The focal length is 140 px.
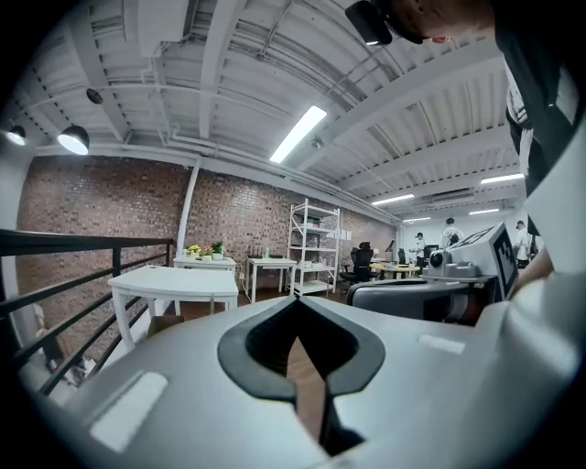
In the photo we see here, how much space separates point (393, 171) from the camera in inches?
80.60

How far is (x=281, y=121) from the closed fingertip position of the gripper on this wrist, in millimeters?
2216

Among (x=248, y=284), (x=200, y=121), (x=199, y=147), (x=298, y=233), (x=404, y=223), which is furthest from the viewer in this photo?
(x=404, y=223)

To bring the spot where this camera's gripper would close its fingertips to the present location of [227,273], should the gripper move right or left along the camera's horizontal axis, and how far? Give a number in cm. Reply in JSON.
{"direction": "left", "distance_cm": 57.2}

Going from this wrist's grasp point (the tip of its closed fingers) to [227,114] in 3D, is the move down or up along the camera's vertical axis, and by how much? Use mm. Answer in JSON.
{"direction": "up", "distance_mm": 1686}

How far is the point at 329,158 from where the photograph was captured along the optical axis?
2.335m

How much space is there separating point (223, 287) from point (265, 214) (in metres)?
1.904

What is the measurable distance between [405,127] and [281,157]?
71.37 inches

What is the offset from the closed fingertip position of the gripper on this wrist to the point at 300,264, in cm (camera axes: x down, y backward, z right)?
(50.1, -221.5, 9.6)

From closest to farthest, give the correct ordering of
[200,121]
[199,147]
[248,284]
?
[200,121] → [199,147] → [248,284]

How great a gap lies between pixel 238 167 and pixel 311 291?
257.6 cm

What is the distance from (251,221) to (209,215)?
0.718 metres

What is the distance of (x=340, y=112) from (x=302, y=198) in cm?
181.0

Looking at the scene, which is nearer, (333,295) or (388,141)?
(388,141)

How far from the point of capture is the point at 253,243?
2.385 meters

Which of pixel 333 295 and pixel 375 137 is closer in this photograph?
pixel 375 137

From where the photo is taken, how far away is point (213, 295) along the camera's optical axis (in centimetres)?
63.0

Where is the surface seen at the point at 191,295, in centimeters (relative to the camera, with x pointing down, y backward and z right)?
(33.7, -59.5, -54.5)

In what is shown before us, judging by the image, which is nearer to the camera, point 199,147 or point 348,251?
point 199,147

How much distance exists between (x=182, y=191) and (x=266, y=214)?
4.905 feet

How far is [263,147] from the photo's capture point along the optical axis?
6.876 feet

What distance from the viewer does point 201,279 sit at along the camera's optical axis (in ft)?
2.651

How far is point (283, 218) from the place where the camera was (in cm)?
270.8

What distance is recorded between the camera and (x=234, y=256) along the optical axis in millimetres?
2210

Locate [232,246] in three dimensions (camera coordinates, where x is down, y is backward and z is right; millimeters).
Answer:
(251, -2200, -1055)

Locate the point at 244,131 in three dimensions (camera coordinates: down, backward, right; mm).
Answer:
(-1561, -1795, -771)

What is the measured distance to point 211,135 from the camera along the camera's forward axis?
5.583 feet
